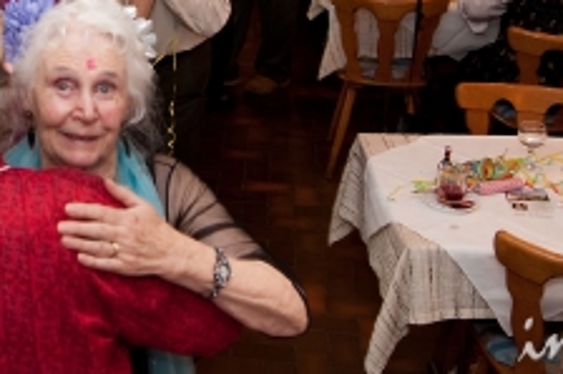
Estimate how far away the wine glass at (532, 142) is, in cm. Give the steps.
Edge pixels: (529, 119), (531, 167)
Real size ≈ 13.7 cm
Size in pixels = √((531 - 529)² + (167 - 119)²) = 48 px
Focal length ≈ 1160 px
Depth = focal length · real size / size in pixels = 1160 · 13.7 / 48 = 331.1 cm
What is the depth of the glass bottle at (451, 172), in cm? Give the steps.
Edge pixels: (450, 146), (450, 206)
Real size ≈ 15.7 cm
Size in pixels = 206 - 146 = 60 px
Depth = focal length · real size / size in pixels = 1160 · 15.7 / 60 = 303.5 cm
